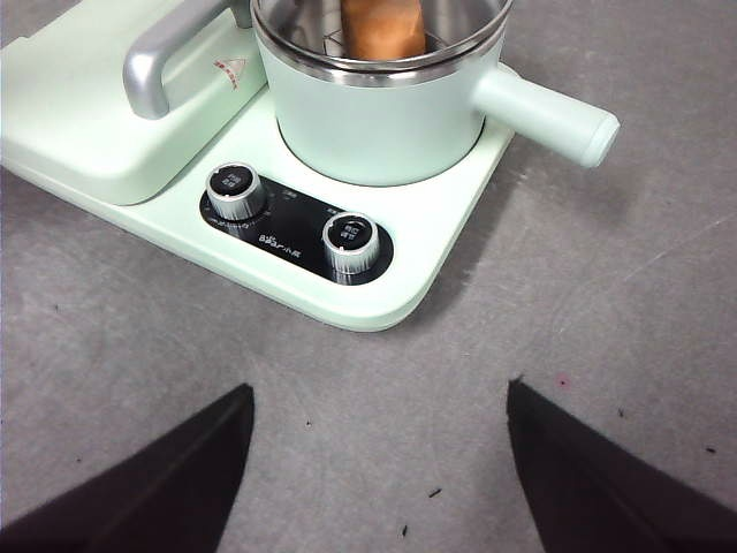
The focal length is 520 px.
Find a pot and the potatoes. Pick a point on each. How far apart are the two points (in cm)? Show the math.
Pot: at (379, 127), depth ≈ 30.5 cm
Potatoes: at (384, 24), depth ≈ 31.6 cm
Gap across the image ≈ 6.5 cm
Depth gap = 31.6 - 30.5 = 1.1 cm
Straight-line distance = √(gap across the image² + depth gap²) = √(6.5² + 1.1²) = 6.6 cm
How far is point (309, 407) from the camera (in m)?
0.33
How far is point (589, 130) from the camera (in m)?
0.28
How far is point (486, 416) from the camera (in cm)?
32.2
